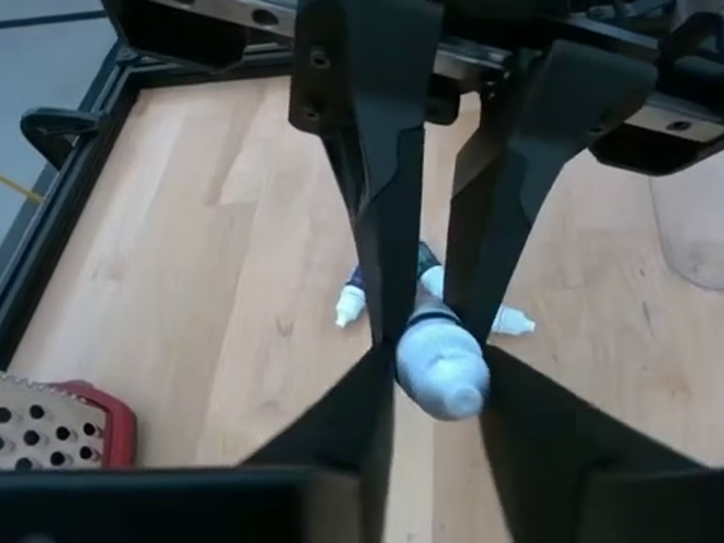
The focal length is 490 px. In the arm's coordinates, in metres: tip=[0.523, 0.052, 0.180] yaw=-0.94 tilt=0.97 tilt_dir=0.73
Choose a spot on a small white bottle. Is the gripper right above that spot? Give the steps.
Small white bottle: at (439, 370)
Spot straight below the gripper: (457, 507)
Offset right in the picture ≈ 0.003 m
Offset up in the picture ≈ -0.010 m (as if seen from straight overhead; perspective puts the point's pixel above the landing spot)
Picture right, in the arm's axes = (cos(yaw), sin(yaw)) = (cos(-0.94), sin(-0.94)) = (0.590, -0.808)
Picture up, in the arm's axes = (-sin(yaw), cos(yaw)) = (0.808, 0.590)
Move = offset right × picture right + offset up × picture up = 0.003 × (0.590, -0.808) + (-0.010) × (0.808, 0.590) = (-0.006, -0.008) m
Target = tip + move = (0.523, 0.052) + (-0.006, -0.008) = (0.517, 0.044) m
Length of the move = √((-0.006)² + (-0.008)²) = 0.010 m
Lined up (within 0.02 m)? 0.010 < 0.02, so yes
